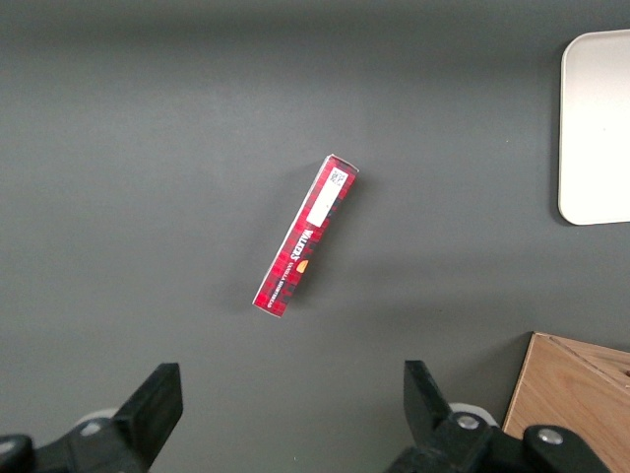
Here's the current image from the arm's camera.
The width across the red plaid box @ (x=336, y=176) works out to 4 cm.
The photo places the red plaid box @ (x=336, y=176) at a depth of 47 cm.
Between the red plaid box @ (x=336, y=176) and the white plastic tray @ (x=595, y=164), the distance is 40 cm.
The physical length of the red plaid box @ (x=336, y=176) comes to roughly 22 cm.
